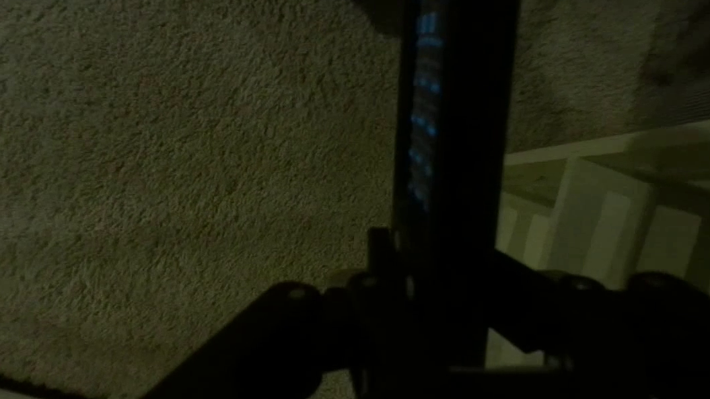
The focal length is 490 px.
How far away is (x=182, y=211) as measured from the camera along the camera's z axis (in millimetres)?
718

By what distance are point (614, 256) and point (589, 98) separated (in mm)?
471

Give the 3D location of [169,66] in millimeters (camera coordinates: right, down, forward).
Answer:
(-269, -193, 707)

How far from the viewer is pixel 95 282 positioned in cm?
71.1

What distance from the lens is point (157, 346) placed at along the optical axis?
72.1cm

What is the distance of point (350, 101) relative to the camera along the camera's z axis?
2.405 ft

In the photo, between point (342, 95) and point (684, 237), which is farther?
point (342, 95)

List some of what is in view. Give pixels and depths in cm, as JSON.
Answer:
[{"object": "remote", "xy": [464, 105], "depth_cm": 11.5}]

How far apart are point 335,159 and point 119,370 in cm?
44.8

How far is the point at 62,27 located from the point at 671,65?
0.892 metres

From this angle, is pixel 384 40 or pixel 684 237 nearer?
pixel 684 237

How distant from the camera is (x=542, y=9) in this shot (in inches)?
29.88

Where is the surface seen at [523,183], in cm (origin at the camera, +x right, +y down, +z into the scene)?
(20.0, -1.9, 59.7)

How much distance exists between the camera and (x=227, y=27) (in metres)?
0.713

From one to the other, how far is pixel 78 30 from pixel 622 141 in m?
0.708

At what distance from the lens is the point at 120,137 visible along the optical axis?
70.6cm

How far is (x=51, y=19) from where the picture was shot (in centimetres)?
69.0

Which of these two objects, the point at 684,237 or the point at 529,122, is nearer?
the point at 684,237
